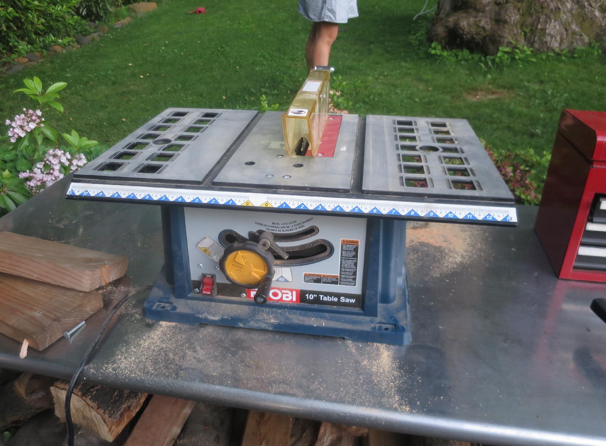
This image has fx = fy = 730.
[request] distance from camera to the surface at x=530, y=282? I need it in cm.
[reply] 129.7 centimetres
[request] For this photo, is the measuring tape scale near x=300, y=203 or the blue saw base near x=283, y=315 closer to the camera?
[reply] The measuring tape scale
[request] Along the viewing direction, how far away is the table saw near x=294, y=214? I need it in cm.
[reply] 107.4 centimetres
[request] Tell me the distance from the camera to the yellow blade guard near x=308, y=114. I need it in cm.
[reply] 106.3 centimetres
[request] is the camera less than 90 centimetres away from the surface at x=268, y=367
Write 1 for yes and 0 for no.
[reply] 0
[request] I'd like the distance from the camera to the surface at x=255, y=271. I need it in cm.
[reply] 110.3 centimetres
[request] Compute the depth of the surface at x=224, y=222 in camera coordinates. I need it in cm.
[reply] 111.6 centimetres
